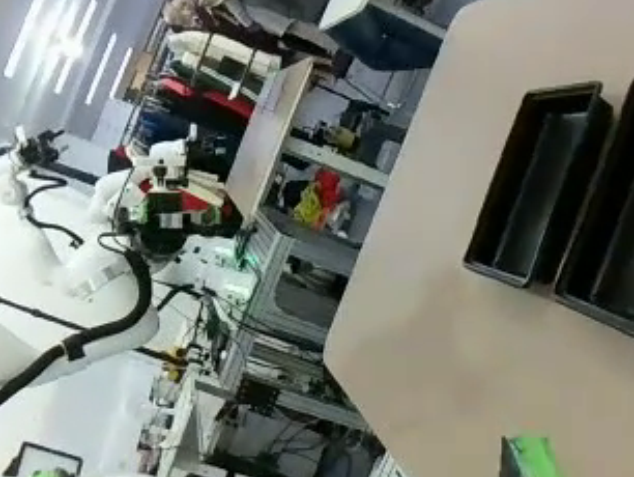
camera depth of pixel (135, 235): 105 centimetres
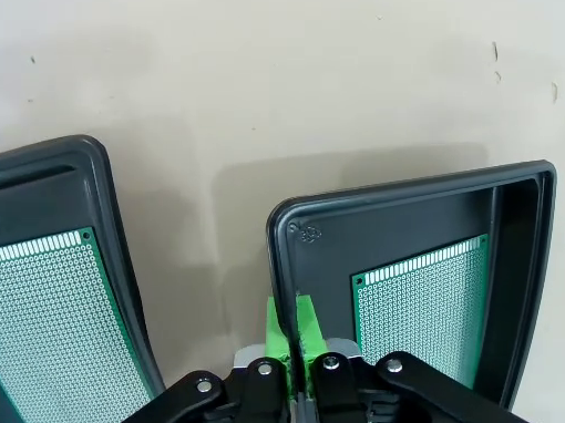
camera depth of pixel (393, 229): 16 centimetres
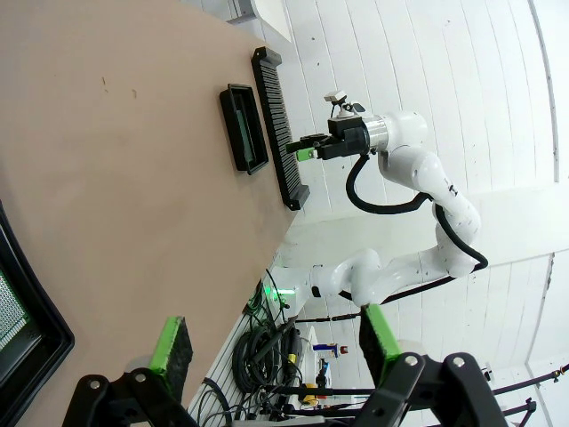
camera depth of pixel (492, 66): 161 centimetres
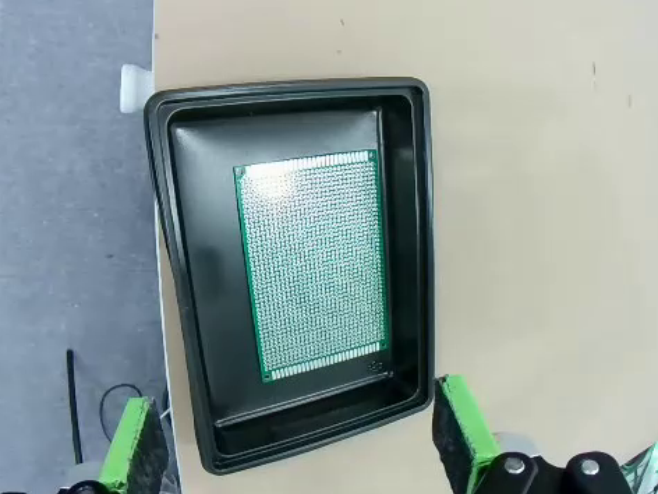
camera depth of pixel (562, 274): 36 centimetres
